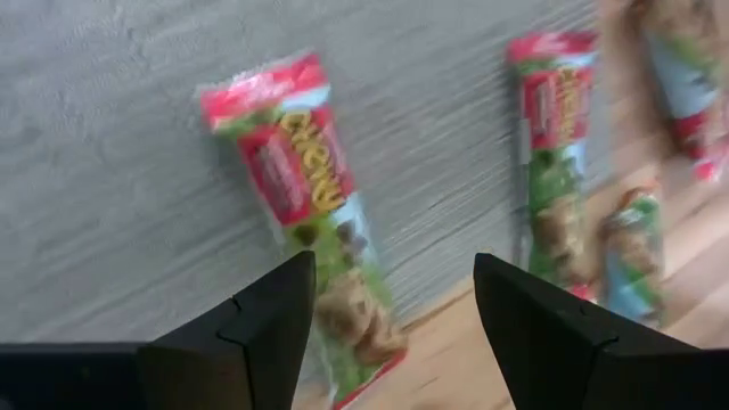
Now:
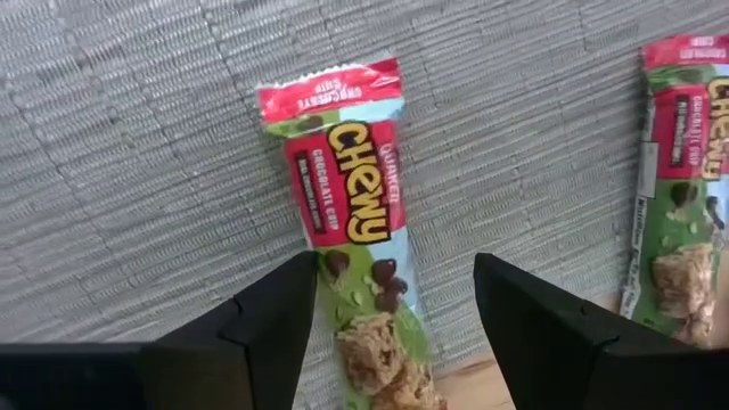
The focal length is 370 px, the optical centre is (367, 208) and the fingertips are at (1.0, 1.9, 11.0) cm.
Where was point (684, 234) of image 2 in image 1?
[555, 188]
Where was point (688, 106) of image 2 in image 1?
[546, 88]
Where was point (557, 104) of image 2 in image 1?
[450, 92]
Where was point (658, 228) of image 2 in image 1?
[537, 186]
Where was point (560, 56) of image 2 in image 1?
[447, 52]
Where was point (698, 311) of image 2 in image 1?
[572, 247]
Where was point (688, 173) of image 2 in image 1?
[553, 141]
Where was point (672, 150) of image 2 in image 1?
[540, 124]
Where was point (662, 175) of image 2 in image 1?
[535, 145]
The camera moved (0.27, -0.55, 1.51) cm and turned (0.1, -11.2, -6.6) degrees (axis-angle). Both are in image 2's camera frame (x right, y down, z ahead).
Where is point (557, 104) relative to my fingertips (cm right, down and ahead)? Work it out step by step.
In image 1: (450, 92)
Lens distortion: small
Without the rotation = (450, 92) rotated by (-0.1, 11.2, 6.6) degrees = (544, 100)
Disparity in x = 544 - 557 = -13 px
Pixels from centre = 544 - 367 = 177 px
Depth = (focal length * move right - pixels from centre * move ahead) / disparity = (370 * 0.27 - 177 * 1.51) / (-13) = (99.9 - 267.27) / (-13) = -167.37 / (-13) = 12.9 cm
Right of the camera = (x - centre x) * depth / focal length = (557 - 367) * 12.9 / 370 = 6.6 cm
Down from the camera = (y - centre y) * depth / focal length = (104 - 208) * 12.9 / 370 = -3.6 cm
Offset = (right, down, depth) - fingertips = (6.6, -3.6, 12.9) - (1.0, 1.9, 11.0) = (5.6, -5.5, 1.9) cm
Between the fingers? no
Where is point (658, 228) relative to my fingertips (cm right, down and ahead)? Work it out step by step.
In image 1: (537, 186)
Lens distortion: small, but there's too little parallax to triangulate reliably
Estimated depth ~ 12.6 cm
Right of the camera ~ 10.1 cm
Down from the camera ~ 0.7 cm
Offset = (right, down, depth) - fingertips = (10.1, 0.7, 12.6) - (1.0, 1.9, 11.0) = (9.1, -1.2, 1.6) cm
Between the fingers? no
